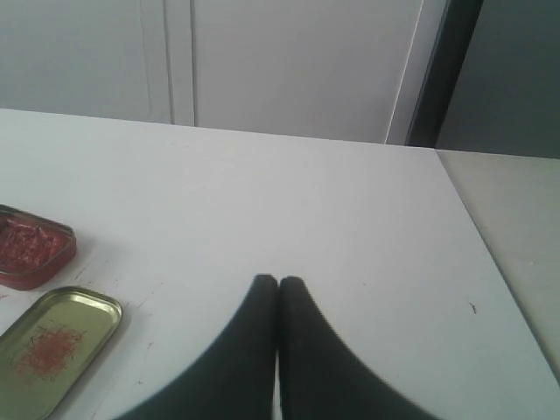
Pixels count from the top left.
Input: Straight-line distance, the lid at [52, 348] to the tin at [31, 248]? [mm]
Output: 136 mm
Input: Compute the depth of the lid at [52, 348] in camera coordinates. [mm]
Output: 385 mm
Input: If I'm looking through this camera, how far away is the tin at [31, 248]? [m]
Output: 0.474 m
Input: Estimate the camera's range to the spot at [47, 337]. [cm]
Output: 39.4 cm
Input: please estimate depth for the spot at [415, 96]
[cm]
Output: 93.3 cm
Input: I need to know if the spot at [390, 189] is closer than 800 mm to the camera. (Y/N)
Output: Y
